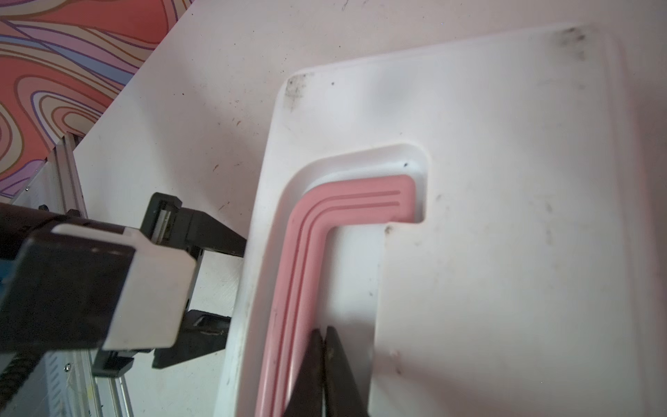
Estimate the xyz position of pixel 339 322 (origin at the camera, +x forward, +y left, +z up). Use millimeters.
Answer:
(96, -8, -44)

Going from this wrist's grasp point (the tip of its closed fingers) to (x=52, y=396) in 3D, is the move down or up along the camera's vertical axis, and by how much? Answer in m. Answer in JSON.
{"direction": "down", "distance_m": 0.189}

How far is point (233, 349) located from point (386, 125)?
0.361 feet

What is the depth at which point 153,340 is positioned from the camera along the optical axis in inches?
3.16

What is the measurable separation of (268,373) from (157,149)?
0.391 meters

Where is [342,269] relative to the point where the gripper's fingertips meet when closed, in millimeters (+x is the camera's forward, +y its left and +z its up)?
(7, -11, 25)

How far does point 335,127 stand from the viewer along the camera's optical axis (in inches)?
4.29

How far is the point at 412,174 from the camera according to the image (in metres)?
0.099

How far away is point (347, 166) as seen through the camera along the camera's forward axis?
108mm

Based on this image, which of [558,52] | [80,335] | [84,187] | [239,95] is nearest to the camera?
[80,335]

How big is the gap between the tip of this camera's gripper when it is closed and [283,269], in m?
0.030

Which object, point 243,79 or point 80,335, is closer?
point 80,335

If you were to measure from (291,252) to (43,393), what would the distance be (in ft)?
1.582

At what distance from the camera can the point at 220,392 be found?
9.6 cm

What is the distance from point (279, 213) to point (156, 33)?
23.62 inches

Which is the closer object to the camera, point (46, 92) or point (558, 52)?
point (558, 52)

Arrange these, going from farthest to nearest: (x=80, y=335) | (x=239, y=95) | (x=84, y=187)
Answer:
(x=84, y=187) > (x=239, y=95) > (x=80, y=335)

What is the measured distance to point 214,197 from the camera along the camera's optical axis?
298mm

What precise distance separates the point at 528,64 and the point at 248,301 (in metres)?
0.144

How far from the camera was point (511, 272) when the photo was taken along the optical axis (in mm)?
75

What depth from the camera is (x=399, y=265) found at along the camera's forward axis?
0.288 ft

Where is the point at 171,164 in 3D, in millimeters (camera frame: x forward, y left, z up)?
(346, 219, 61)

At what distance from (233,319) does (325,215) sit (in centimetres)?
5.8

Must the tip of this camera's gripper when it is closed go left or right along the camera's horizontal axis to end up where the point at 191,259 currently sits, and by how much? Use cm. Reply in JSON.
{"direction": "left", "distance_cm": 4.9}

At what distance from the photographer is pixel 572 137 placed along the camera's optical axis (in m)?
0.079

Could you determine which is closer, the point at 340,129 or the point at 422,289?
the point at 422,289

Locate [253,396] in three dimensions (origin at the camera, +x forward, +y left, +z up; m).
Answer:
(0.095, 0.027, -0.072)
